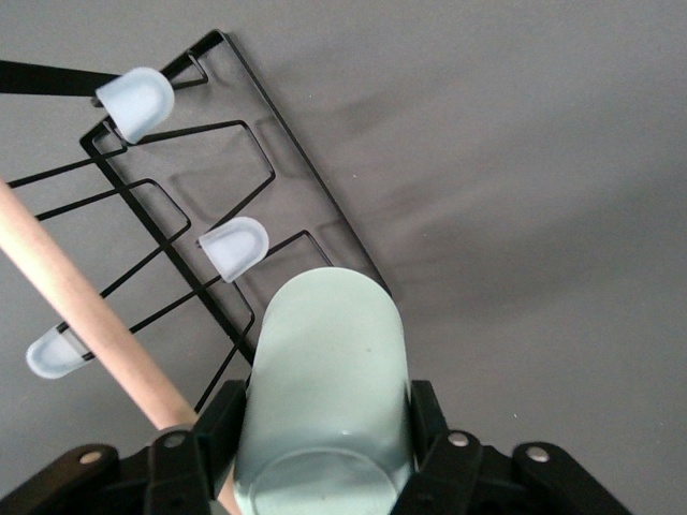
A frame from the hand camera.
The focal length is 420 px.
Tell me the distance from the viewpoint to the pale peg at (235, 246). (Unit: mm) 158
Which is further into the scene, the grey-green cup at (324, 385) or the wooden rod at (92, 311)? wooden rod
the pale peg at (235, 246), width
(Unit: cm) 2.5
